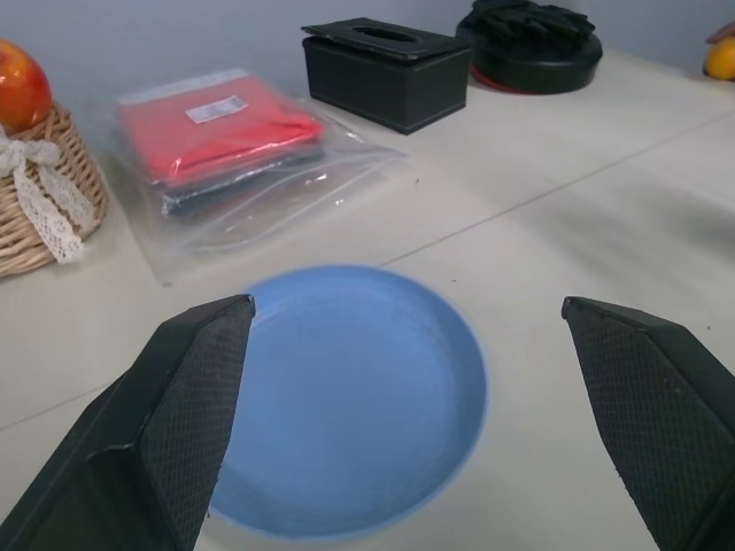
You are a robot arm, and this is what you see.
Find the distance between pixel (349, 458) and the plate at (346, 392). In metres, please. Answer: 0.044 metres
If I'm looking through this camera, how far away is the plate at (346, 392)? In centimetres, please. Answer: 28.0 centimetres
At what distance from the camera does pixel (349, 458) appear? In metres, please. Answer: 0.247 metres
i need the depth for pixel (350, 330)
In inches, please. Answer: 12.5 inches
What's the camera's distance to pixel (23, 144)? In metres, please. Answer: 0.338 metres
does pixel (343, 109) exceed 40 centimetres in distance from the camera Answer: Yes
